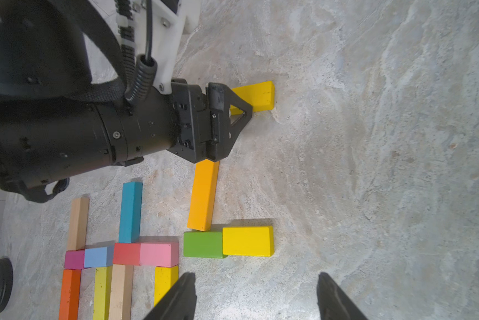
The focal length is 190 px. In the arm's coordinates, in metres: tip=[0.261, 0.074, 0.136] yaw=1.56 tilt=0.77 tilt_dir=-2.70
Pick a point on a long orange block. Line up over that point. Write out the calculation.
Long orange block: pixel (205, 181)
Going straight down, the gripper lands at: (298, 246)
Error right in the image ~ -0.118 m
Error up in the image ~ 0.073 m
Image right, in the arm's axes = (cos(yaw), sin(yaw)) = (cos(1.56), sin(1.56)) = (0.011, 1.000)
Image up, in the arm's axes = (-sin(yaw), cos(yaw)) = (-1.000, 0.011)
Move = error right * image right + error up * image up = -0.118 * (0.011, 1.000) + 0.073 * (-1.000, 0.011) = (-0.074, -0.117) m
Target = tip + move = (0.261, 0.074) + (-0.074, -0.117) = (0.187, -0.043) m
Length of the move = sqrt((-0.074)**2 + (-0.117)**2) = 0.138 m
Lined up already (within 0.02 m)? 0.138 >= 0.02, so no
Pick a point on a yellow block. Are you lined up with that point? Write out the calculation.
Yellow block: pixel (248, 240)
Going straight down, the gripper lands at: (298, 246)
Error right in the image ~ -0.054 m
Error up in the image ~ 0.004 m
Image right, in the arm's axes = (cos(yaw), sin(yaw)) = (cos(1.56), sin(1.56)) = (0.011, 1.000)
Image up, in the arm's axes = (-sin(yaw), cos(yaw)) = (-1.000, 0.011)
Move = error right * image right + error up * image up = -0.054 * (0.011, 1.000) + 0.004 * (-1.000, 0.011) = (-0.005, -0.054) m
Target = tip + move = (0.261, 0.074) + (-0.005, -0.054) = (0.256, 0.020) m
Length of the move = sqrt((-0.005)**2 + (-0.054)**2) = 0.054 m
Lined up (within 0.02 m)? 0.054 >= 0.02, so no
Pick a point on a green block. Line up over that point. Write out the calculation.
Green block: pixel (203, 244)
Going straight down, the gripper lands at: (298, 246)
Error right in the image ~ -0.116 m
Error up in the image ~ -0.002 m
Image right, in the arm's axes = (cos(yaw), sin(yaw)) = (cos(1.56), sin(1.56)) = (0.011, 1.000)
Image up, in the arm's axes = (-sin(yaw), cos(yaw)) = (-1.000, 0.011)
Move = error right * image right + error up * image up = -0.116 * (0.011, 1.000) + (-0.002) * (-1.000, 0.011) = (0.001, -0.116) m
Target = tip + move = (0.261, 0.074) + (0.001, -0.116) = (0.262, -0.042) m
Length of the move = sqrt(0.001**2 + (-0.116)**2) = 0.116 m
Lined up already (within 0.02 m)? 0.116 >= 0.02, so no
